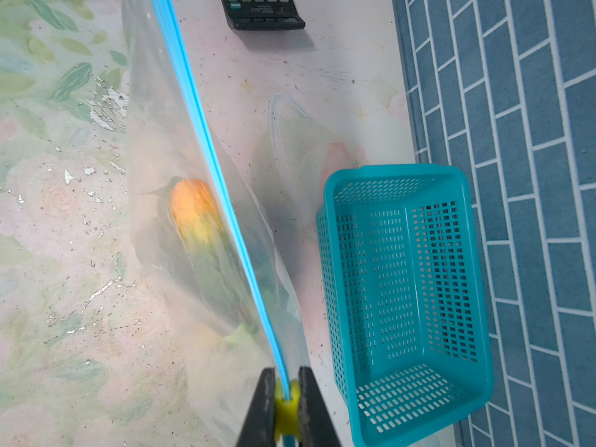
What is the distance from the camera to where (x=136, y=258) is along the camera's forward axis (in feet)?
1.107

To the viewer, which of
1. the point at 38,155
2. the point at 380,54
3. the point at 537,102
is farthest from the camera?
the point at 380,54

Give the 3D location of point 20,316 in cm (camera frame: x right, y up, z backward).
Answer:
(-32.9, -10.3, -28.5)

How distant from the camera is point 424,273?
499 millimetres

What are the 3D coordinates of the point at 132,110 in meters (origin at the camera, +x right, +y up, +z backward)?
(-0.228, 0.145, -0.351)

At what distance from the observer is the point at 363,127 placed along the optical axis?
507 millimetres

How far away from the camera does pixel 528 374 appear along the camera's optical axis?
0.429 meters

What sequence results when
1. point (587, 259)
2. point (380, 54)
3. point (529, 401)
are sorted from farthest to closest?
1. point (380, 54)
2. point (529, 401)
3. point (587, 259)

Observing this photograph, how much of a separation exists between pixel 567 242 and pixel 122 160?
24.24 inches

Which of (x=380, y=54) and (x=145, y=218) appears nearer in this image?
(x=145, y=218)

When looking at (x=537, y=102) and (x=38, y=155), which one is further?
(x=537, y=102)

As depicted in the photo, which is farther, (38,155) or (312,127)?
(312,127)

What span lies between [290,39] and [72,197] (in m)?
0.411

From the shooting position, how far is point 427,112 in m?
0.554

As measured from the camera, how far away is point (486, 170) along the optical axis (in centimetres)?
46.1

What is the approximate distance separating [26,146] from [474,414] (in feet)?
2.754

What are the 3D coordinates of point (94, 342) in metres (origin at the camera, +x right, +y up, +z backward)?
(-0.259, -0.142, -0.310)

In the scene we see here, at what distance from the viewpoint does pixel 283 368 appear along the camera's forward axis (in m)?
0.092

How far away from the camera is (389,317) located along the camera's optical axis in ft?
1.584

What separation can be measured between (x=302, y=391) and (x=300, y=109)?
445 millimetres

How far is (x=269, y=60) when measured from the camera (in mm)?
444

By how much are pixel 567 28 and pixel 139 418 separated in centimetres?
72.6

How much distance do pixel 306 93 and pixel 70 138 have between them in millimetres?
358
